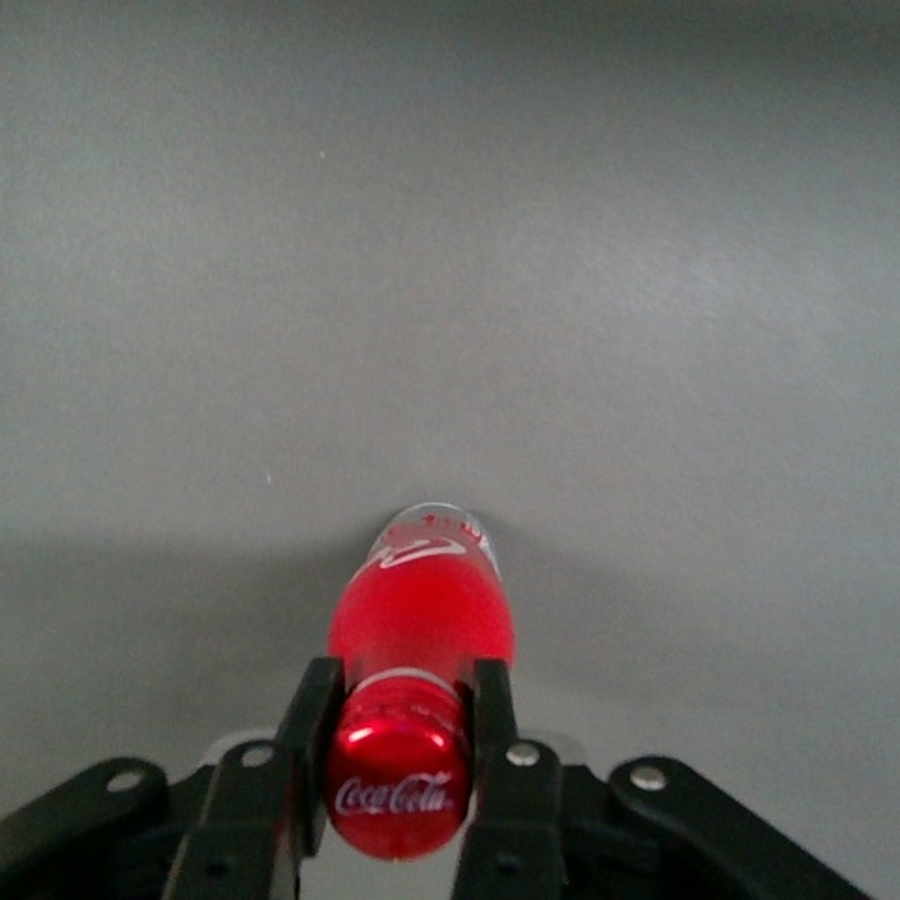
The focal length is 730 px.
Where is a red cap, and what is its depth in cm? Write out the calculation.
Location: (400, 777)
Edges: (397, 674), (397, 857)
Size in the image = 857 − 674 = 183 px
Real size ≈ 3.1 cm
Distance = focal length × real size / size in the image = 730 × 3.1 / 183 = 12.4 cm
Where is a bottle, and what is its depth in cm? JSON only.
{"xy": [424, 610], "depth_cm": 16.7}
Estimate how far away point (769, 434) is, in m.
0.32
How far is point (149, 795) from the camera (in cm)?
10.4
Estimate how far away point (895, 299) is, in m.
0.32
